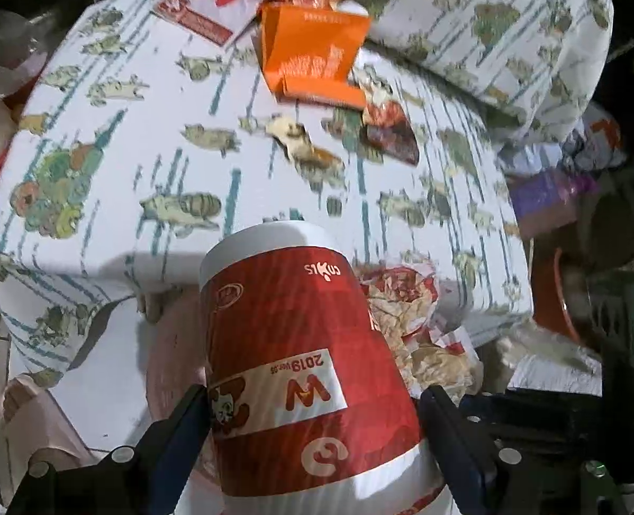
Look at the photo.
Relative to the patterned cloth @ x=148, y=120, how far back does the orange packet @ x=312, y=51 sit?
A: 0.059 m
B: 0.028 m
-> A
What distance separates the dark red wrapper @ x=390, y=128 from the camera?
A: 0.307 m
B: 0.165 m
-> A
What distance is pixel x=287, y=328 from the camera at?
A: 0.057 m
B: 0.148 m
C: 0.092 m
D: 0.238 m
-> C
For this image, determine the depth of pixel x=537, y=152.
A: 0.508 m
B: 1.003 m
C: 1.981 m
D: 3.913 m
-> A
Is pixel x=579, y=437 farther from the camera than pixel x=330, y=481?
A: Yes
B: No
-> A
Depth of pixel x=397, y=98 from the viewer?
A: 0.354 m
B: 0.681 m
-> A
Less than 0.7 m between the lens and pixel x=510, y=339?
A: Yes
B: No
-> A
